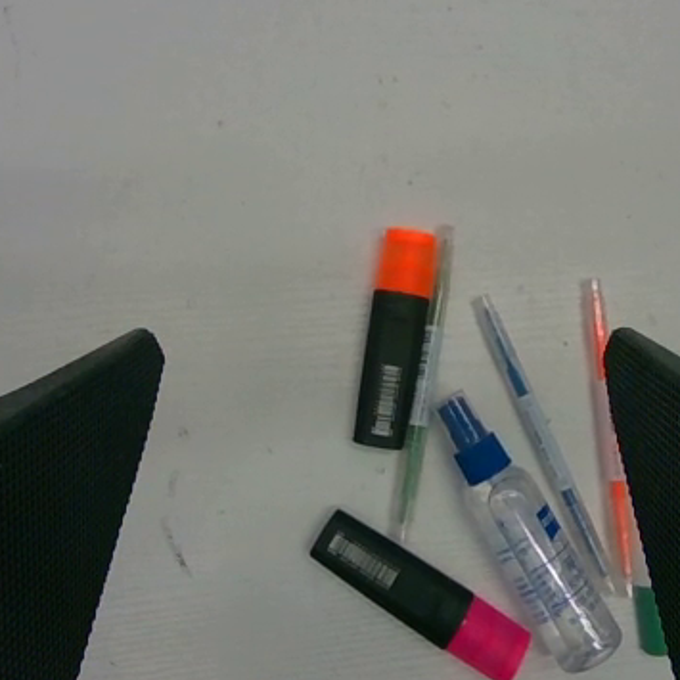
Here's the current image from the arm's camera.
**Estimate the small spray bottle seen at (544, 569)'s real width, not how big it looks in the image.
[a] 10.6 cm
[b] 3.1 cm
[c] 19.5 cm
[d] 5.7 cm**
[b]

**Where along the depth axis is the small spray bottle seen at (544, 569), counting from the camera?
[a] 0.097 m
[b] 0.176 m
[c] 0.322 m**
[c]

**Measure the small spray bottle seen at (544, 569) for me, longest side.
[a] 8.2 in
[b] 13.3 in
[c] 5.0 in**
[c]

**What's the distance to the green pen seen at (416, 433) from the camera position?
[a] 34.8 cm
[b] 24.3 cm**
[a]

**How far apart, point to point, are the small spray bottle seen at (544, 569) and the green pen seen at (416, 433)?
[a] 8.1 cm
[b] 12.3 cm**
[a]

